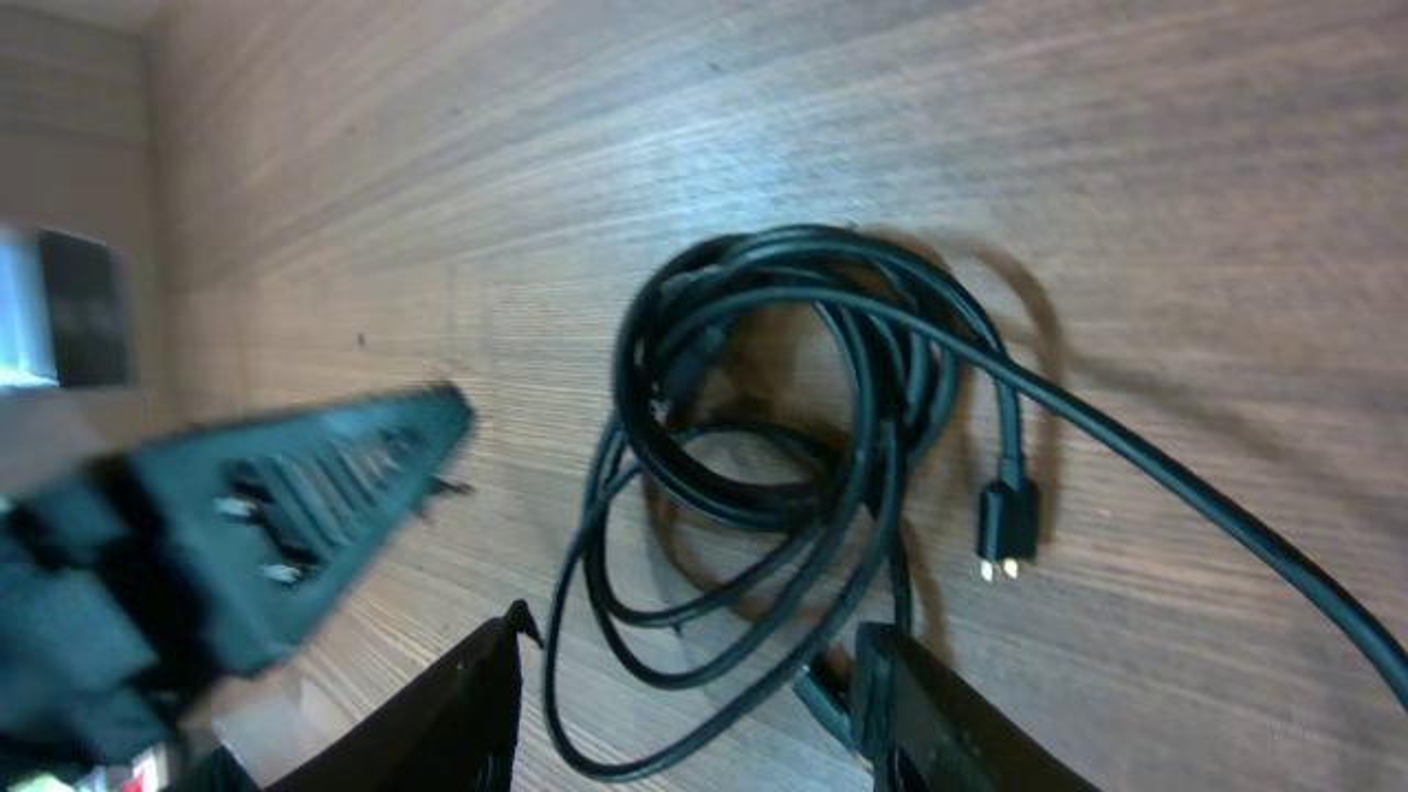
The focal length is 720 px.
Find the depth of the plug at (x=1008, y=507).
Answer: around 18.6 centimeters
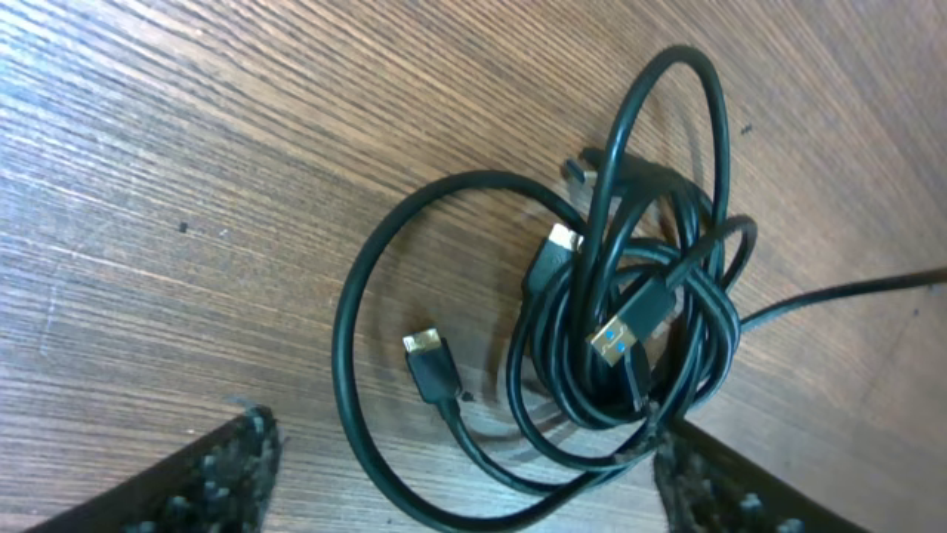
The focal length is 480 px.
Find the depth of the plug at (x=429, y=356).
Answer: around 16.2 centimeters
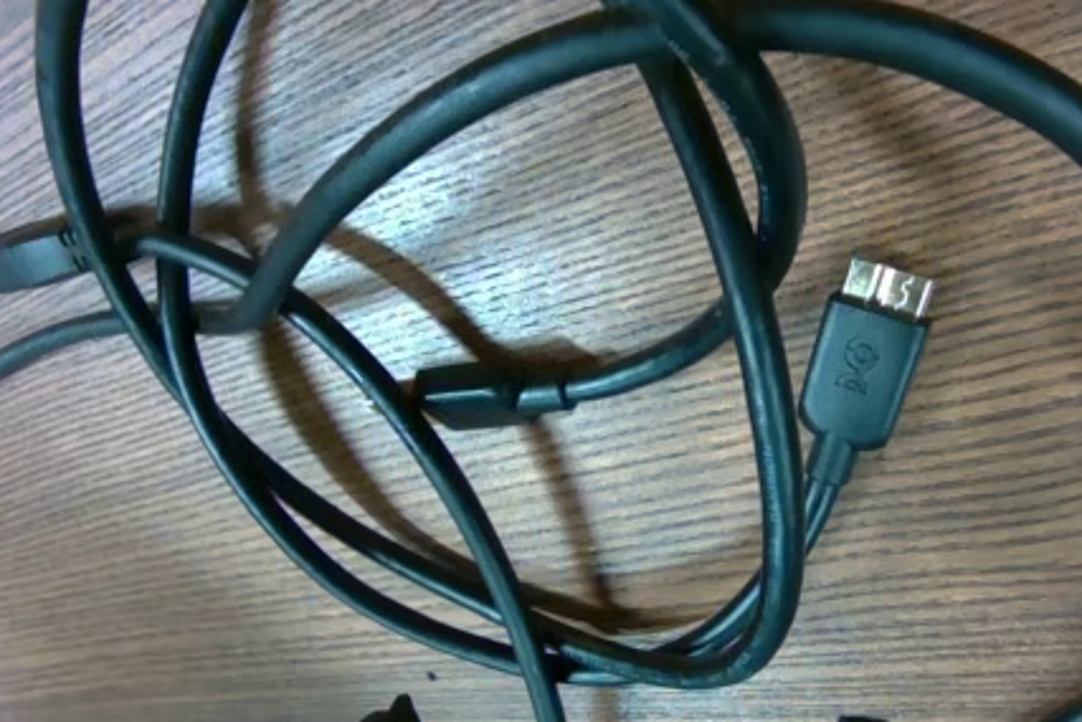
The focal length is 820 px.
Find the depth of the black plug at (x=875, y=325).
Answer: around 11.8 centimeters
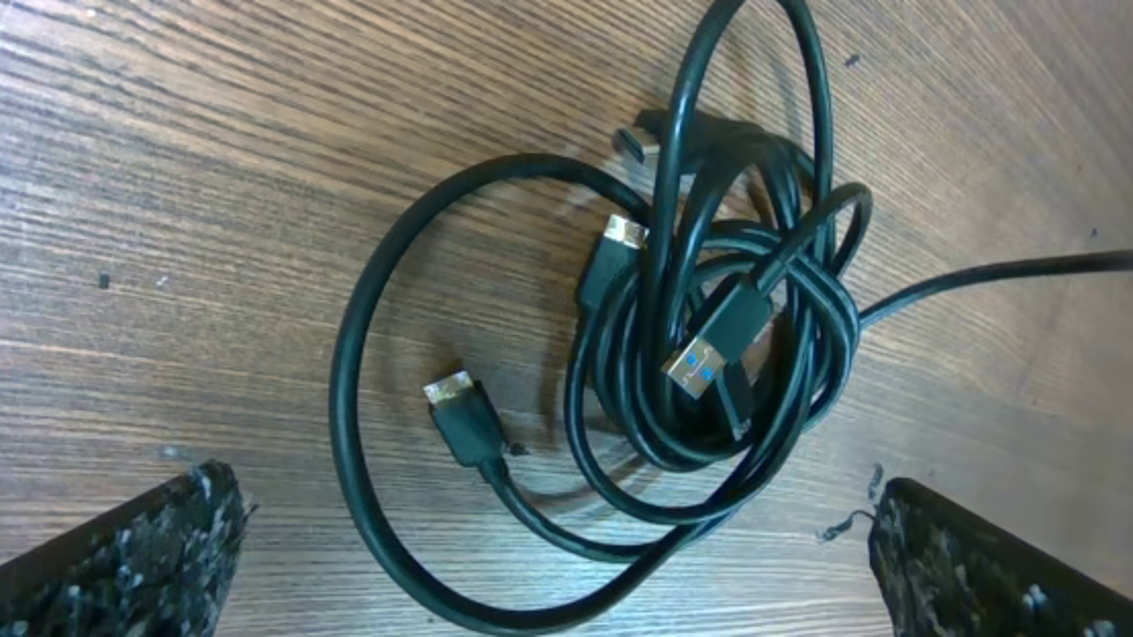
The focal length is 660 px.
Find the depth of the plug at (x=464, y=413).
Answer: around 17.0 centimeters
